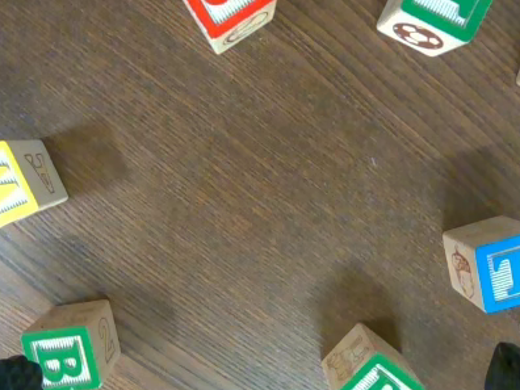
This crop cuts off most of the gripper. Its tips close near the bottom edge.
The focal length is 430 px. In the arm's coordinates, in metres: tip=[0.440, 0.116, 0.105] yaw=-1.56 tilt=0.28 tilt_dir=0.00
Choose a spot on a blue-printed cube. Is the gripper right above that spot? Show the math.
Blue-printed cube: pixel (497, 250)
Where the gripper would land: (248, 255)
Offset right in the picture ~ 0.101 m
Offset up in the picture ~ 0.010 m
Picture right, in the arm's axes = (cos(yaw), sin(yaw)) = (cos(-1.56), sin(-1.56)) = (0.011, -1.000)
Picture up, in the arm's axes = (-sin(yaw), cos(yaw)) = (1.000, 0.011)
Move = offset right * picture right + offset up * picture up = 0.101 * (0.011, -1.000) + 0.010 * (1.000, 0.011) = (0.011, -0.101) m
Goal = tip + move = (0.440, 0.116) + (0.011, -0.101) = (0.451, 0.015) m
Length of the move = sqrt(0.011**2 + (-0.101)**2) = 0.102 m
Lined up (within 0.02 m)? 0.102 >= 0.02, so no
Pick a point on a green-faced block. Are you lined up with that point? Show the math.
Green-faced block: pixel (377, 389)
Where the gripper would land: (248, 255)
Offset right in the picture ~ 0.056 m
Offset up in the picture ~ -0.054 m
Picture right, in the arm's axes = (cos(yaw), sin(yaw)) = (cos(-1.56), sin(-1.56)) = (0.011, -1.000)
Picture up, in the arm's axes = (-sin(yaw), cos(yaw)) = (1.000, 0.011)
Move = offset right * picture right + offset up * picture up = 0.056 * (0.011, -1.000) + (-0.054) * (1.000, 0.011) = (-0.053, -0.057) m
Goal = tip + move = (0.440, 0.116) + (-0.053, -0.057) = (0.387, 0.059) m
Length of the move = sqrt((-0.053)**2 + (-0.057)**2) = 0.078 m
Lined up (within 0.02 m)? 0.078 >= 0.02, so no
